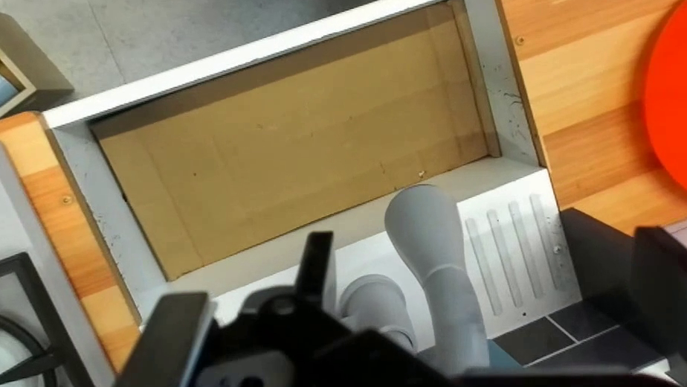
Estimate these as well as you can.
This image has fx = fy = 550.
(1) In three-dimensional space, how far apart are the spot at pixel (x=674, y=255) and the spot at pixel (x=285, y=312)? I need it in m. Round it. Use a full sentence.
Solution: The vector from the spot at pixel (x=674, y=255) to the spot at pixel (x=285, y=312) has a length of 0.09 metres.
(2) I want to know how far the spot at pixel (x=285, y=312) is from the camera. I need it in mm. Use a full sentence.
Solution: The estimated depth of the spot at pixel (x=285, y=312) from the camera is 108 millimetres.
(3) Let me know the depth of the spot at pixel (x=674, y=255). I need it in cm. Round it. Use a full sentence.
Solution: From the lens, the spot at pixel (x=674, y=255) is about 13 centimetres away.
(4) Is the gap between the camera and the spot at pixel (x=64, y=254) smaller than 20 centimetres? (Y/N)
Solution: N
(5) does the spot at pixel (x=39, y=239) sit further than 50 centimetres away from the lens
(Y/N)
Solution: N
